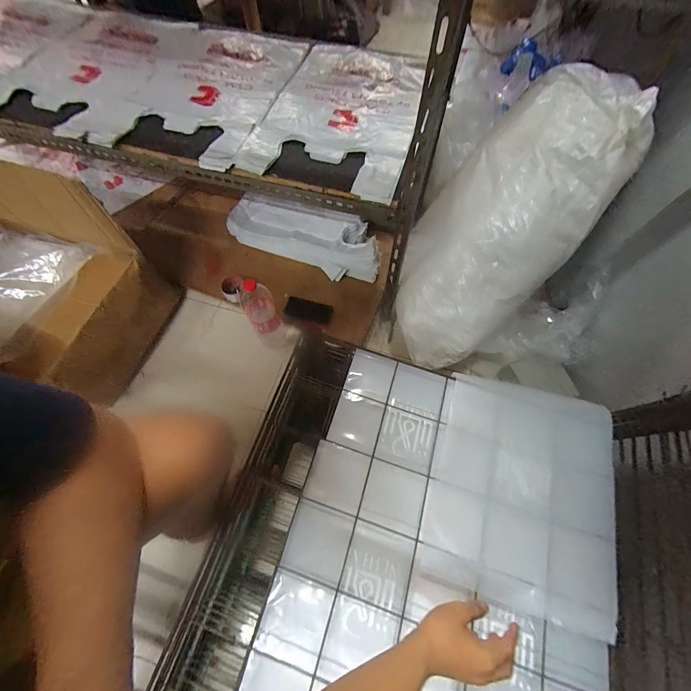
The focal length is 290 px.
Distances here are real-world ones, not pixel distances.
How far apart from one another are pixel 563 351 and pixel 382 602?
75.2 centimetres

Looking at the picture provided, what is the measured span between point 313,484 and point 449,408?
0.288 meters

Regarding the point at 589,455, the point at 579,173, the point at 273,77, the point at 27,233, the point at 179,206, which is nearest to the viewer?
the point at 589,455

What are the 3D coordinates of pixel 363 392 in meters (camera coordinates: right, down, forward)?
(0.037, 0.093, 0.580)

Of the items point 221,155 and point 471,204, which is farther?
point 471,204

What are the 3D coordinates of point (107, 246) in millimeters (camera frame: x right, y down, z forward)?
(-753, -313, 922)

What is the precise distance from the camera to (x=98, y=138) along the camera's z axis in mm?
649

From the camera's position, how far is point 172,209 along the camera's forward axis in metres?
1.147

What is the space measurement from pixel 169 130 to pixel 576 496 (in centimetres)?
112.4

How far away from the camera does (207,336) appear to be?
1033mm

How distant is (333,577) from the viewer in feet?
1.561

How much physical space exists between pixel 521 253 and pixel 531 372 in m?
0.356

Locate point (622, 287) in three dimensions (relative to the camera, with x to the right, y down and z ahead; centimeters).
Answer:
(75.8, -15.8, 79.7)

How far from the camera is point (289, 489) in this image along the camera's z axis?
0.813 m

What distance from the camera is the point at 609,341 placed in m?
0.830

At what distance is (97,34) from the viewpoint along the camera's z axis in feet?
2.647

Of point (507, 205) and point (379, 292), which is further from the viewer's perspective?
point (379, 292)

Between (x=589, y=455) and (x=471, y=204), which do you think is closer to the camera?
(x=589, y=455)

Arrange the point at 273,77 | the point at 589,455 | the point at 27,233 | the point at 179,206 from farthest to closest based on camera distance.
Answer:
1. the point at 179,206
2. the point at 27,233
3. the point at 273,77
4. the point at 589,455

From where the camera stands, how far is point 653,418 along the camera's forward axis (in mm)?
479

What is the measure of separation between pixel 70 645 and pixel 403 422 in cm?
48.4

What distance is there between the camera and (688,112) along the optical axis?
62.2 cm

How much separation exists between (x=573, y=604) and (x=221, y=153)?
3.399 ft
